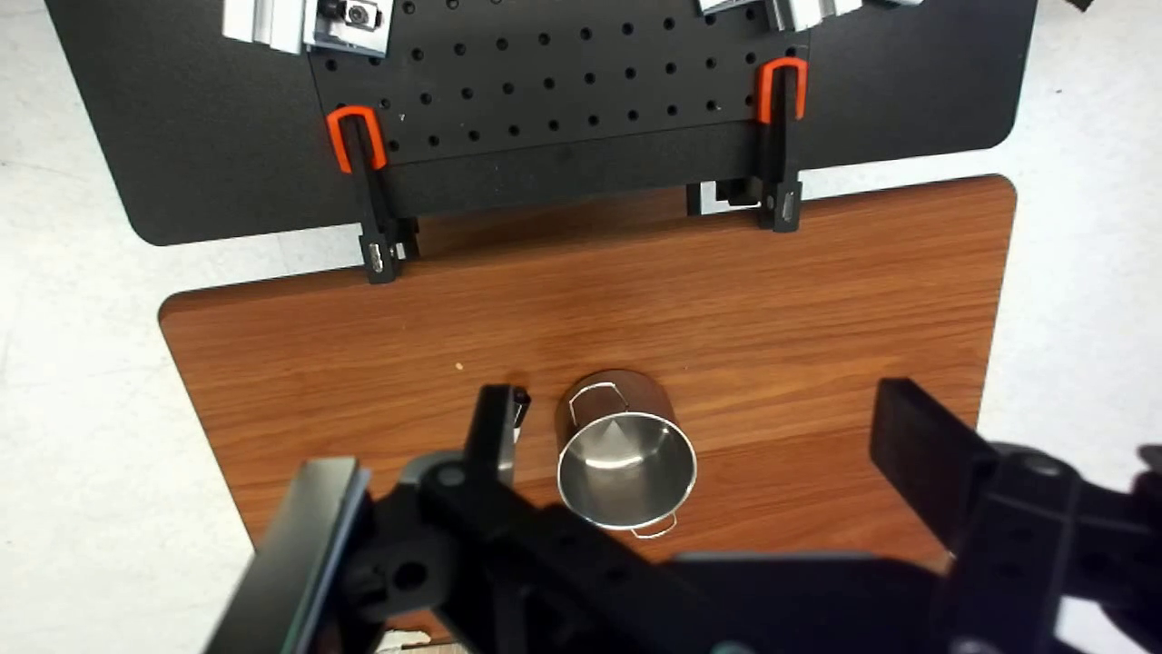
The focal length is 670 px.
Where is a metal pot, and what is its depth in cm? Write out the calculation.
Location: (627, 464)
Edge pixels: (625, 529), (628, 370)
Apparent span = √((628 - 625)² + (529 - 370)²) = 159 px
Physical span ≈ 11.1 cm
Depth = focal length × physical span / apparent span = 670 × 11.1 / 159 = 46.8 cm
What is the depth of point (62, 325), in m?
1.167
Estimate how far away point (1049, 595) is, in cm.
8.1
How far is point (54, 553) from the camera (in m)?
1.380
